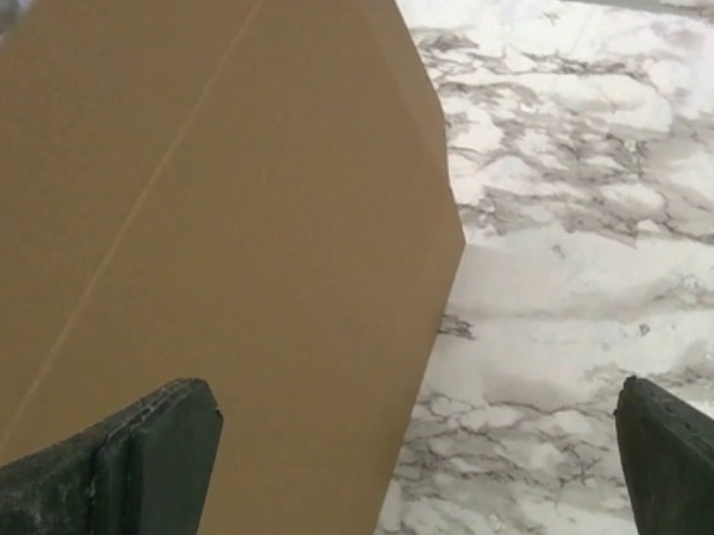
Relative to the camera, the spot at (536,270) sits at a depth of forty-seven centimetres.
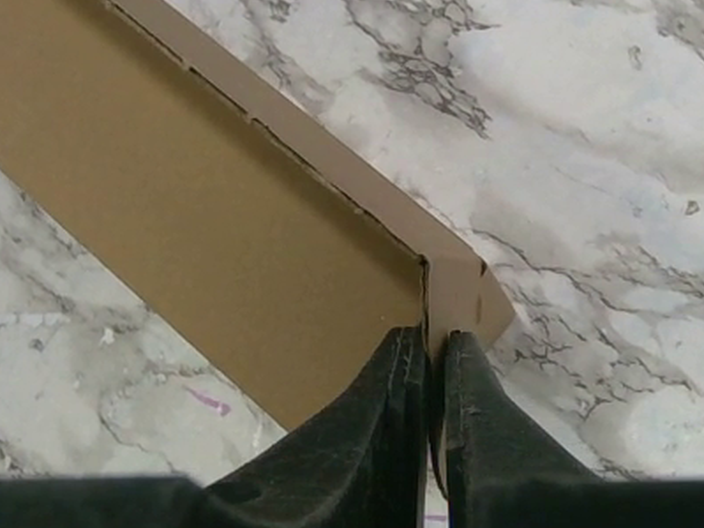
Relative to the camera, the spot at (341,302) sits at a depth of eighteen centimetres.
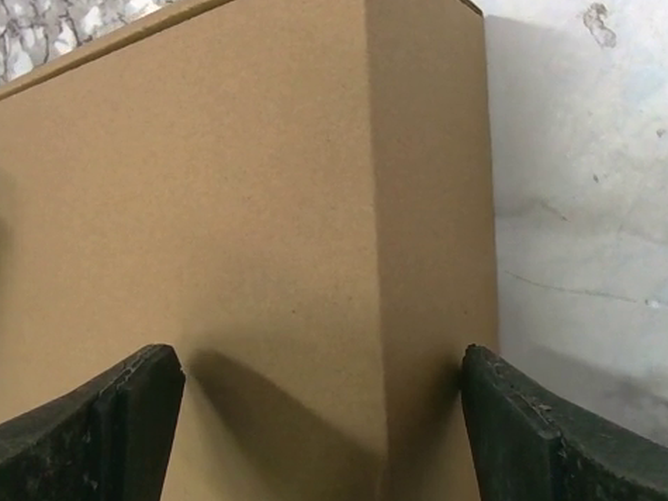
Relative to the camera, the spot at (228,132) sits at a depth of fifteen centimetres.
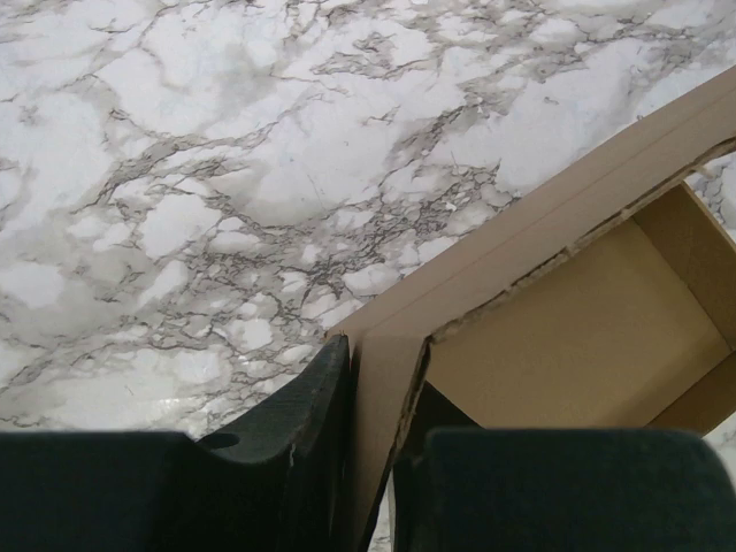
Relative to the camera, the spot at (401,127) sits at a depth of thirty-nine centimetres.
